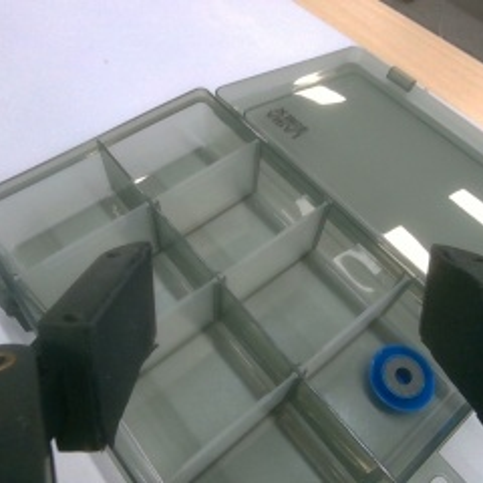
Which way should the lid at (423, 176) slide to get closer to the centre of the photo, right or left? Left.
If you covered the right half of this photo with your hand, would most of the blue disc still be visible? No.
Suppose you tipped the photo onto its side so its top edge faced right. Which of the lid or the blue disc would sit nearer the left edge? The blue disc.
